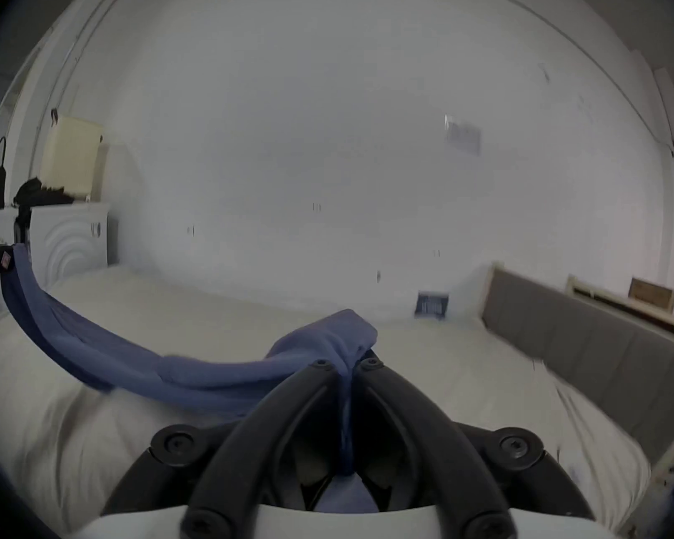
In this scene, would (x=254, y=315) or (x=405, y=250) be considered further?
(x=405, y=250)

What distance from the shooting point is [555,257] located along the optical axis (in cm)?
110.7

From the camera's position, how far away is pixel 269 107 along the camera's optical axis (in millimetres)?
955

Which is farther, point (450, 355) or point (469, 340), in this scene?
point (469, 340)

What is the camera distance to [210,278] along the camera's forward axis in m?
1.132

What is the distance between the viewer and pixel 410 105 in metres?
0.951

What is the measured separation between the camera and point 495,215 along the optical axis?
1.062 m

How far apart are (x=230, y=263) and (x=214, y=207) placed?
29.3 centimetres

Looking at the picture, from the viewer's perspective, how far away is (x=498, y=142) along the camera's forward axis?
97.7cm

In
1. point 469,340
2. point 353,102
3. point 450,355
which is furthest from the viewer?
point 353,102

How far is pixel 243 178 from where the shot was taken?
1031mm

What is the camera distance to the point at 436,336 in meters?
0.905

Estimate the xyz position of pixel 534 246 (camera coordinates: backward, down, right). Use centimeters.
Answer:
(-109.4, -11.3, 119.2)

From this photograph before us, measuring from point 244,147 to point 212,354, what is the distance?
3.058 ft

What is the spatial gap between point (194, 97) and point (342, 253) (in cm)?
121.5

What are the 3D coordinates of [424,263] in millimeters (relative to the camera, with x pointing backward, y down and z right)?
(-1117, -26, 433)

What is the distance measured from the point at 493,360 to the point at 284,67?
64.21 inches

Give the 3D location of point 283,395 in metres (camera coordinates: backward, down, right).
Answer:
(-0.075, 0.045, -0.019)

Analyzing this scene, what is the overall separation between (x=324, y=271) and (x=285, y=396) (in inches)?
41.32

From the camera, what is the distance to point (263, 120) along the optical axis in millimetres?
970

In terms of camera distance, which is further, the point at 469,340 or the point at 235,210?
the point at 235,210

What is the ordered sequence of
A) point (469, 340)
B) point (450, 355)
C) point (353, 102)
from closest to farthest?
point (450, 355) < point (469, 340) < point (353, 102)

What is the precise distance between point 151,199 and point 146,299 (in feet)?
2.169
